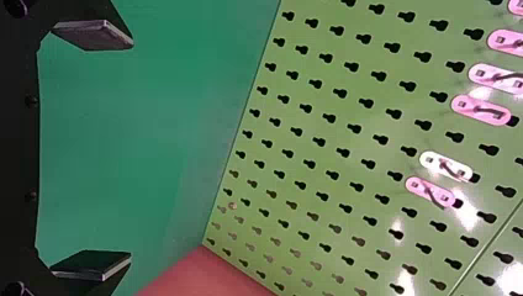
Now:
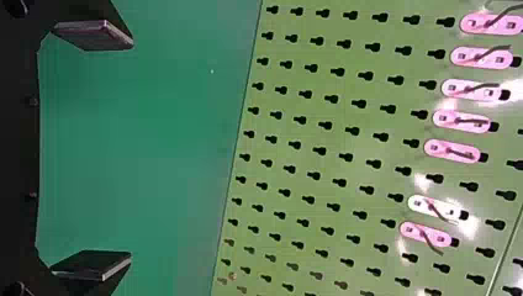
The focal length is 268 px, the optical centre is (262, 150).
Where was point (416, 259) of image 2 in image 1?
[414, 214]
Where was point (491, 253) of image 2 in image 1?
[492, 219]
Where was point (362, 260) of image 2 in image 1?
[360, 208]
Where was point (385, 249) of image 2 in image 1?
[386, 201]
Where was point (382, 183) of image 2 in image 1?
[398, 134]
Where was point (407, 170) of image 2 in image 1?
[427, 125]
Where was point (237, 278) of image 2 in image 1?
[236, 208]
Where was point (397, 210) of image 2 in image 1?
[407, 164]
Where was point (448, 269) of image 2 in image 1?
[444, 228]
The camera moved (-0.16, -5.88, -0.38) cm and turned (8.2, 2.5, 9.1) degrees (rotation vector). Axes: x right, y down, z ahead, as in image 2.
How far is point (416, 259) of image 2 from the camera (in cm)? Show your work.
Same point in image 1: (414, 214)
Lens distortion: small
With the camera's turn undone = (414, 214) rotated by (-8.2, -2.5, -9.1) degrees = (416, 229)
Parallax in y = 229 − 259 = -30 px
Pixels from centre = 229 − 150 = 79 px
Depth = (focal length × move down − pixels from centre × move ahead) ÷ parallax = (268 × (-5.88) − 79 × (-0.38)) ÷ (-30) = (-1575.84 − (-30.02)) ÷ (-30) = -1545.82 ÷ (-30) = 51.5 cm
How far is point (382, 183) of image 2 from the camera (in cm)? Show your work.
Same point in image 1: (398, 134)
Lens distortion: small
With the camera's turn undone = (398, 134) rotated by (-8.2, -2.5, -9.1) degrees = (382, 152)
Parallax in y = 152 − 183 = -31 px
Pixels from centre = 152 − 150 = 2 px
Depth = (focal length × move down − pixels from centre × move ahead) ÷ parallax = (268 × (-5.88) − 2 × (-0.38)) ÷ (-31) = (-1575.84 − (-0.76)) ÷ (-31) = -1575.08 ÷ (-31) = 50.8 cm
